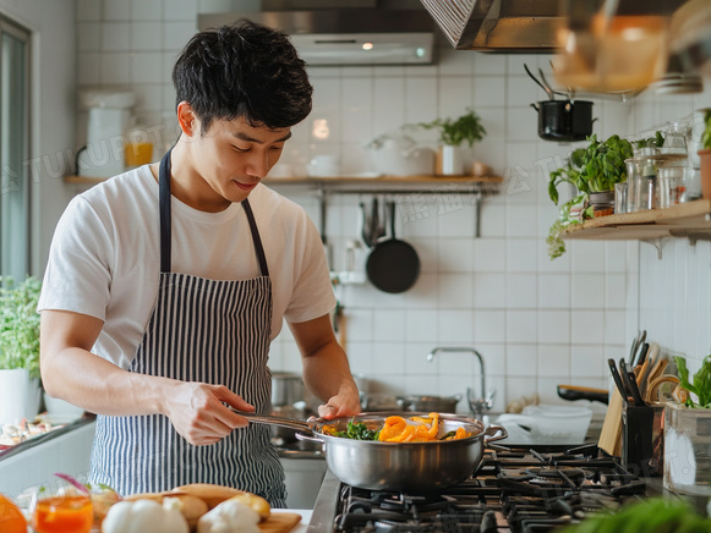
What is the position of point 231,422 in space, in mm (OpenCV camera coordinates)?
(-188, 237, 1325)

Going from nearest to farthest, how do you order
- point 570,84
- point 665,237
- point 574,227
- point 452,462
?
point 570,84 → point 452,462 → point 574,227 → point 665,237

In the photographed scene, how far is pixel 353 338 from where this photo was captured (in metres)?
3.52

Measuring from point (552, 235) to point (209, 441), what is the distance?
4.98 feet

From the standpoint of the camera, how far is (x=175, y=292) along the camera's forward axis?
5.47 ft

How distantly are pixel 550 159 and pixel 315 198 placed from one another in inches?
36.8

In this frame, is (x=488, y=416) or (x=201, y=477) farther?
(x=488, y=416)

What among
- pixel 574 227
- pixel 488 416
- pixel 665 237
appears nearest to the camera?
pixel 574 227

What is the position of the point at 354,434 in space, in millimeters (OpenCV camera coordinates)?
(-2, 291, 1517)

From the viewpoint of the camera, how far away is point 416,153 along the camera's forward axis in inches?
132

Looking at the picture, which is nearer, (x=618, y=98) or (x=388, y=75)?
(x=618, y=98)

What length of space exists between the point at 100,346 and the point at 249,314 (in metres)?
0.30

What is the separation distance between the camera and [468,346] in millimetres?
3501

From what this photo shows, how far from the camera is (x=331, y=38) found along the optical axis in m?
3.12

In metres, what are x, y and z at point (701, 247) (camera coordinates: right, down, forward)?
(0.88, -0.05, 2.29)

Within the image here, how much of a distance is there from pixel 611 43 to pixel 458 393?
2.46 m

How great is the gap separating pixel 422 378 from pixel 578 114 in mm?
1288

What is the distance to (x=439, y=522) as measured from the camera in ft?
4.46

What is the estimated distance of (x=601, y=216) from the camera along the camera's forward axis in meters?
2.03

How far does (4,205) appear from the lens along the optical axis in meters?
3.04

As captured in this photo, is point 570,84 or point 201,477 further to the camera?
point 201,477

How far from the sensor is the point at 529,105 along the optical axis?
349 centimetres

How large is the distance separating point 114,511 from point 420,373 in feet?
8.07
